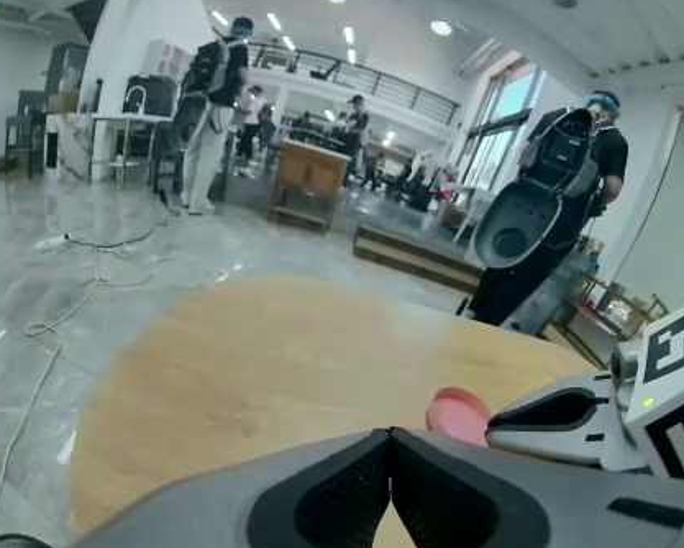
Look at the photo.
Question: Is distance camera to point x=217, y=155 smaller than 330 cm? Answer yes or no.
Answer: Yes

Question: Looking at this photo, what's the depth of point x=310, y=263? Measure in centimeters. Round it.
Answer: It's 175 cm away.

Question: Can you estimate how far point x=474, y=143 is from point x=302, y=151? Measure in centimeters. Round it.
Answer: It's about 459 cm.

